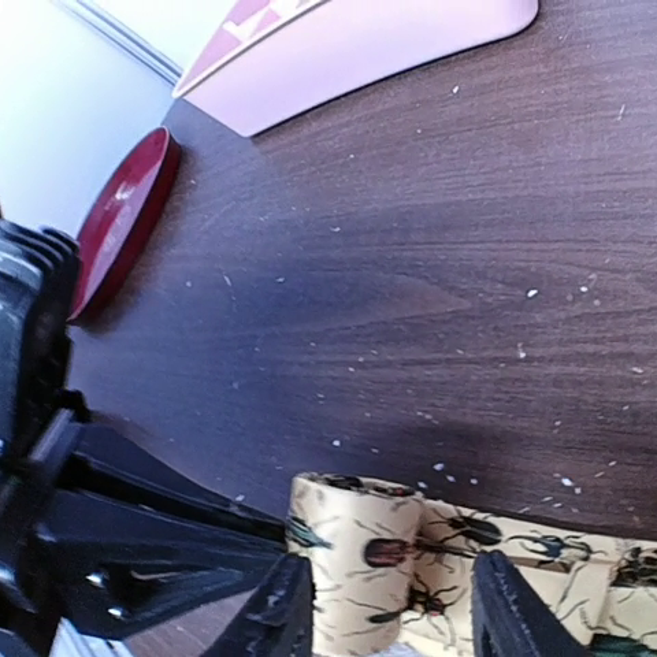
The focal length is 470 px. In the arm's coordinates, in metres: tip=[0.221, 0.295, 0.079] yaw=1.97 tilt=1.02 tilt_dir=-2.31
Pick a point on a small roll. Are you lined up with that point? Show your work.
Small roll: pixel (355, 526)
Going straight down, the gripper lands at: (509, 558)
Error right in the picture ~ -0.024 m
Error up in the picture ~ 0.013 m
Picture right, in the arm's axes = (cos(yaw), sin(yaw)) = (cos(1.97), sin(1.97)) = (-0.389, 0.921)
Picture up, in the arm's axes = (-sin(yaw), cos(yaw)) = (-0.921, -0.389)
Move = error right * picture right + error up * picture up = -0.024 * (-0.389, 0.921) + 0.013 * (-0.921, -0.389) = (-0.003, -0.027) m
Target = tip + move = (0.221, 0.295) + (-0.003, -0.027) = (0.218, 0.268) m
Distance to move = sqrt((-0.003)**2 + (-0.027)**2) = 0.027 m
Lined up (within 0.02 m)? 0.027 >= 0.02, so no
